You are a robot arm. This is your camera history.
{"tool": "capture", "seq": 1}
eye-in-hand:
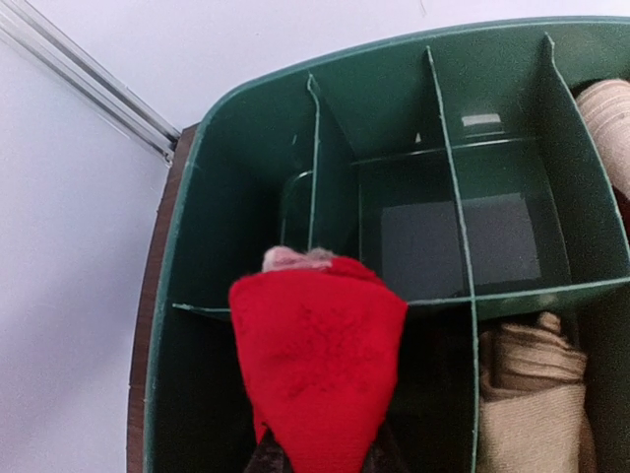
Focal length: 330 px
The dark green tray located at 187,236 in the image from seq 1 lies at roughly 5.8 inches from the camera.
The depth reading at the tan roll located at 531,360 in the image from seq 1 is 4.2 inches.
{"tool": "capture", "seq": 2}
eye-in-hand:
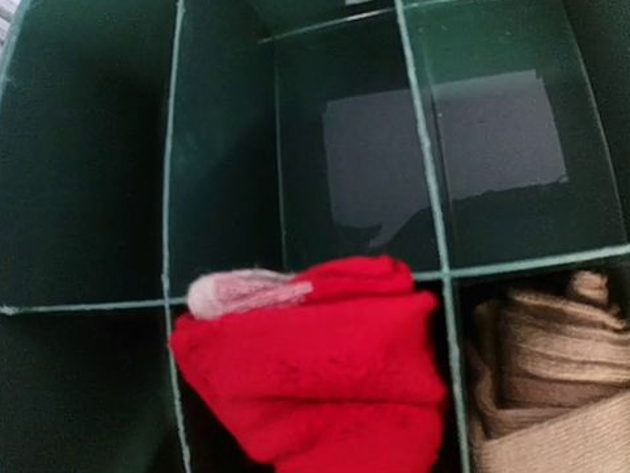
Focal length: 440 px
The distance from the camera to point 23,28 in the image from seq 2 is 4.5 inches.
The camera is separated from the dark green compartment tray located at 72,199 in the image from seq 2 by 5.4 inches.
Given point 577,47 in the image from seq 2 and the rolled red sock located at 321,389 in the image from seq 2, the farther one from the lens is point 577,47 in the image from seq 2.
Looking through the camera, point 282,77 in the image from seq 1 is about 6.1 inches away.
